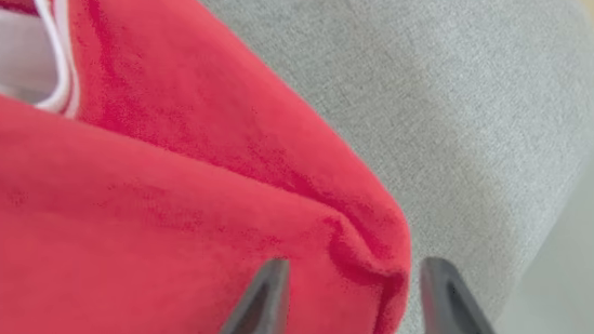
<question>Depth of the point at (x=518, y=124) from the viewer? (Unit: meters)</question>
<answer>0.304 m</answer>
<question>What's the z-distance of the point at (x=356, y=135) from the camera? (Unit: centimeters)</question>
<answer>24.2 cm</answer>
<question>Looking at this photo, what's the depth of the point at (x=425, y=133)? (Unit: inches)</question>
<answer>10.5 in</answer>
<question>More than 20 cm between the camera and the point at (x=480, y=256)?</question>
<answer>yes</answer>
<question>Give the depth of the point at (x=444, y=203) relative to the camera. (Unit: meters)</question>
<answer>0.248 m</answer>
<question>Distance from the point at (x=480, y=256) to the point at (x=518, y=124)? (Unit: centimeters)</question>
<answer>10.1 cm</answer>
